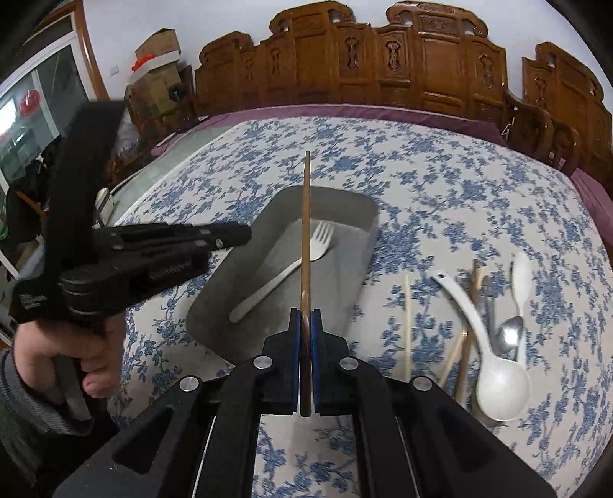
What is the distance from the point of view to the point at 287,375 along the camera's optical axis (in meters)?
0.072

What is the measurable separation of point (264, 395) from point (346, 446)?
0.458 feet

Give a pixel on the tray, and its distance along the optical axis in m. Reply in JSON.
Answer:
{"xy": [356, 215], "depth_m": 0.270}

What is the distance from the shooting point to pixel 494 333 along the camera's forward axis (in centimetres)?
17.0

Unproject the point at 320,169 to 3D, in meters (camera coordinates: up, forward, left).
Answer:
(0.157, 0.398, -0.027)

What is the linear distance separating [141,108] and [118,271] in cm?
209.8

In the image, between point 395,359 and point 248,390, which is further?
point 395,359

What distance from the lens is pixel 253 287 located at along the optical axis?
10.11 inches

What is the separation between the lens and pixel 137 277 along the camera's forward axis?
0.087m

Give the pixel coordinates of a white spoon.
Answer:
(522,276)

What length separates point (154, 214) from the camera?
0.423m

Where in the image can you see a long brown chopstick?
[305,230]

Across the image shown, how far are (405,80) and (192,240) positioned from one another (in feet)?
4.116

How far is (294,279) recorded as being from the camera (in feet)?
0.831

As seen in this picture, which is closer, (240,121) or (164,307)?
(164,307)

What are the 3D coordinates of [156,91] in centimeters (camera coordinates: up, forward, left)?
(129.9, 120.8, 115.3)

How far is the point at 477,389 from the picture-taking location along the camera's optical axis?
137 millimetres

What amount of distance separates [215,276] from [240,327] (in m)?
0.060

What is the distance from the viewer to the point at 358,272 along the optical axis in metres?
0.246

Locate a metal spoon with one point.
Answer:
(508, 337)

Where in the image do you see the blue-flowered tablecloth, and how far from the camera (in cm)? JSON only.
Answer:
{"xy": [460, 184], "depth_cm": 31.7}

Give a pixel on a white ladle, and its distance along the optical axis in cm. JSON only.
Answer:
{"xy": [494, 368], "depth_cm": 14.0}

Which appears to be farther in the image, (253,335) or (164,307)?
(164,307)
